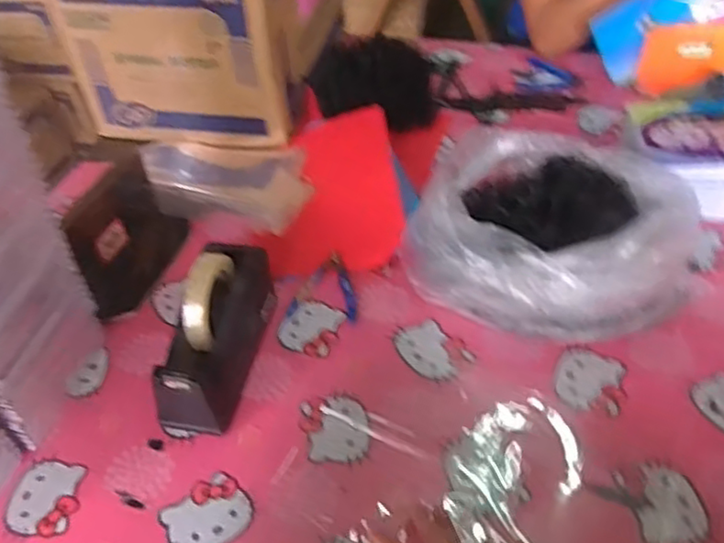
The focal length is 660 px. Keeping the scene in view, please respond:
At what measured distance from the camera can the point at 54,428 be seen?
27.73 inches

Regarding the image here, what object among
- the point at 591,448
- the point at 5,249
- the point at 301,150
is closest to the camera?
the point at 5,249

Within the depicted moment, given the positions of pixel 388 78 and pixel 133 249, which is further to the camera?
pixel 388 78

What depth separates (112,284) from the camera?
86.6cm

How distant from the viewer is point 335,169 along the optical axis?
970mm

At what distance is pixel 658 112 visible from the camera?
953 millimetres

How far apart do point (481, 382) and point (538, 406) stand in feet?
0.214

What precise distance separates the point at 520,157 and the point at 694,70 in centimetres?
47.4

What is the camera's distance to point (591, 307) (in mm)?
710

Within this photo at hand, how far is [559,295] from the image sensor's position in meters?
0.695

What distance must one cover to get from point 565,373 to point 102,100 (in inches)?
33.14

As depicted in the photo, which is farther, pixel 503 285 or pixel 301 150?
pixel 301 150

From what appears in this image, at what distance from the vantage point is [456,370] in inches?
29.56

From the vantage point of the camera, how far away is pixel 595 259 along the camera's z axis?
67.6 centimetres

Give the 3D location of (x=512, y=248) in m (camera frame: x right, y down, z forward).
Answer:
(0.161, -0.025, 0.717)

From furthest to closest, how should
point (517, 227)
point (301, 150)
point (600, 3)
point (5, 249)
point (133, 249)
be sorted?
1. point (600, 3)
2. point (301, 150)
3. point (133, 249)
4. point (517, 227)
5. point (5, 249)

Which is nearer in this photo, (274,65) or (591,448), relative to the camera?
(591,448)

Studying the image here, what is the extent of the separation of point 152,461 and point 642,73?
989mm

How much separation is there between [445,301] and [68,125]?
2.116 meters

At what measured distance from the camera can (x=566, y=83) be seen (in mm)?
1181

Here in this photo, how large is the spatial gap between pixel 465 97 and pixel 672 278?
1.776 feet

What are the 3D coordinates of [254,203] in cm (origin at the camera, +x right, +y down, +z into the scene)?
(-15.8, -10.0, 96.3)

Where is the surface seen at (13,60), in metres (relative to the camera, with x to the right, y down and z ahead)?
(-1.192, -0.720, 2.210)
